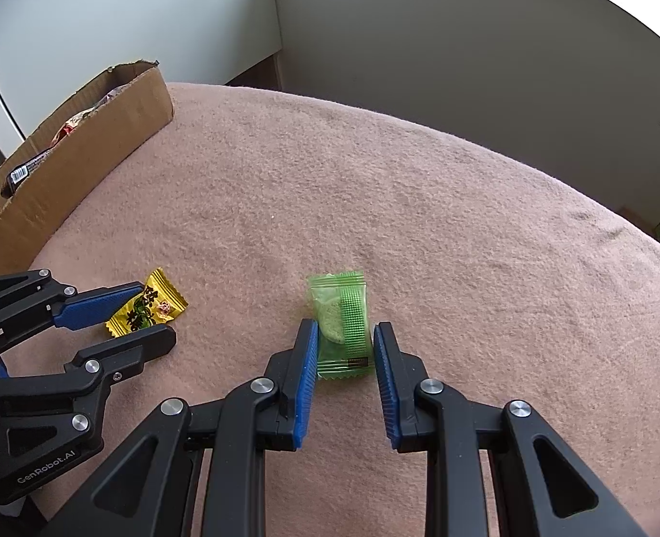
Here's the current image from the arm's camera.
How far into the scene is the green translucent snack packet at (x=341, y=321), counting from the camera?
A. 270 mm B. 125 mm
B. 125 mm
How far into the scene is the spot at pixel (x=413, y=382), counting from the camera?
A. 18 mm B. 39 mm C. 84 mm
C. 84 mm
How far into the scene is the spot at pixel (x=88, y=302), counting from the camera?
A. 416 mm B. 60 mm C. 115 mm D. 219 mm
C. 115 mm
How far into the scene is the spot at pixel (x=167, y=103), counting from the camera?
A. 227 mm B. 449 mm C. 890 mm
A. 227 mm
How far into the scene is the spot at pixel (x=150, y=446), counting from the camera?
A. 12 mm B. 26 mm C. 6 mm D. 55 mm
D. 55 mm
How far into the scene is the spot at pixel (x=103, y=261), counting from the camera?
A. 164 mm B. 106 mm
A. 164 mm
